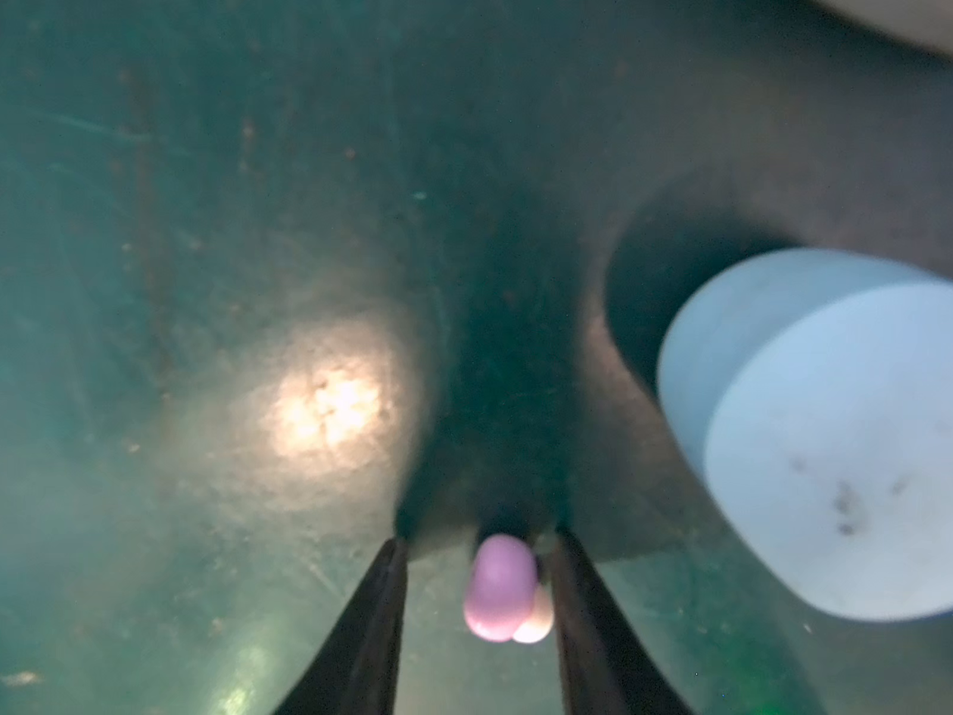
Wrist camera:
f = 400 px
Quick check: the loose pink earbud @ column 499, row 584 wider than 30 mm? True or false? Answer: False
